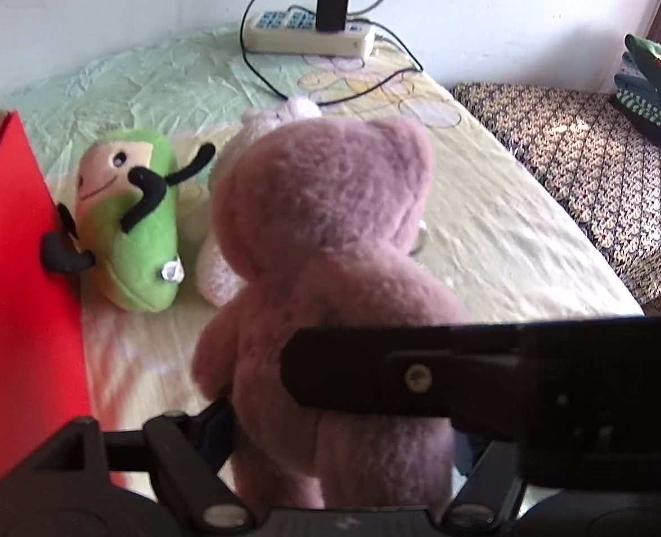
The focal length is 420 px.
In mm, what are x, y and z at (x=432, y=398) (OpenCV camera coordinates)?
(20, 25, 77)

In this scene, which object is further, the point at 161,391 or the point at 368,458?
the point at 161,391

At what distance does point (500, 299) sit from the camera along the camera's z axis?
0.264m

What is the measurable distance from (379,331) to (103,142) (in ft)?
0.793

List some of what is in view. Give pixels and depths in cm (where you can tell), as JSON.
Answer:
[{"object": "pink plush bear", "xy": [321, 256], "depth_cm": 10.3}, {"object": "white plush", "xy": [220, 267]}, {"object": "power strip", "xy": [310, 35], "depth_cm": 46.3}, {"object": "green plush", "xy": [136, 223], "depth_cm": 21.0}, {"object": "red box", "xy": [12, 267], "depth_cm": 14.8}, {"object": "patterned bench", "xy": [590, 172], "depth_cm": 59.9}]

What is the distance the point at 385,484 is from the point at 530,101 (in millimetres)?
855

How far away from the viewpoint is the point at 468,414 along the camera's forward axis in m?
0.073

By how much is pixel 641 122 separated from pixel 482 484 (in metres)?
1.060

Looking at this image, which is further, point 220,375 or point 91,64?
point 91,64

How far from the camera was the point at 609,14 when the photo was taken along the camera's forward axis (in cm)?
72.9

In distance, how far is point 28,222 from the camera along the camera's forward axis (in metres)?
0.176

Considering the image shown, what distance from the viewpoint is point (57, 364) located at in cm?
17.4

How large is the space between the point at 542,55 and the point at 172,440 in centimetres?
103.3

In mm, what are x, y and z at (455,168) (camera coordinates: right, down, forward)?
(110, -90, 352)

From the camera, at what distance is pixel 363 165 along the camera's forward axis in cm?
10.5

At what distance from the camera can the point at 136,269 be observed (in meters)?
0.210

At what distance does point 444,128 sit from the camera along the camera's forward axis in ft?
1.285

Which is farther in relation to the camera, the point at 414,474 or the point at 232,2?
the point at 232,2
